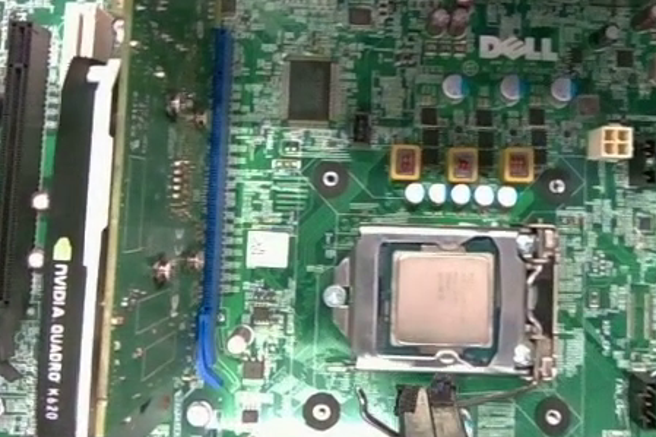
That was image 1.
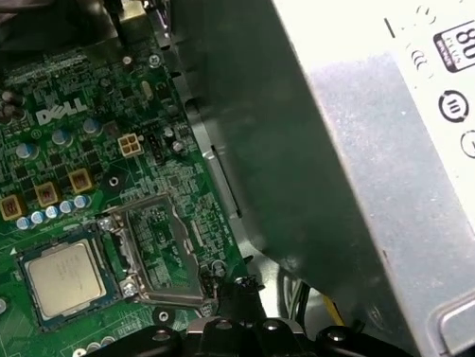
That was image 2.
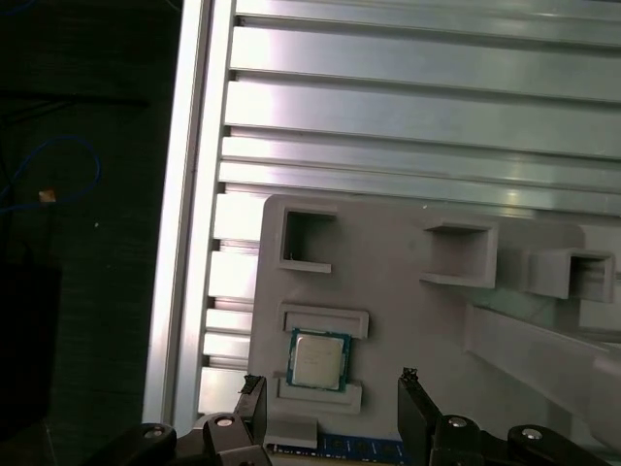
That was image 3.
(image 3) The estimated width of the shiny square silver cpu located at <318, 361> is 4 centimetres.
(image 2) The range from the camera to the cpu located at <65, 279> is 19 centimetres.
